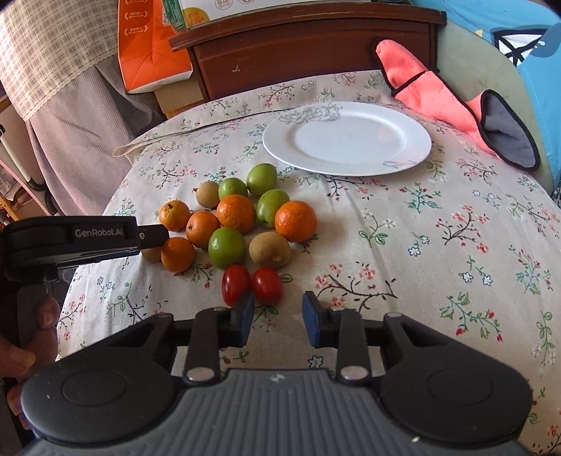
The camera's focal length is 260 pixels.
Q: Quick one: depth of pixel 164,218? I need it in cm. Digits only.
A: 23.0
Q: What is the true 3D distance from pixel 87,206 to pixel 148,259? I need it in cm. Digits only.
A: 48.4
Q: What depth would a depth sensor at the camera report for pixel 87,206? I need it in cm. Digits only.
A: 52.9
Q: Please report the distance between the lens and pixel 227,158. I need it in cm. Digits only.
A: 31.7
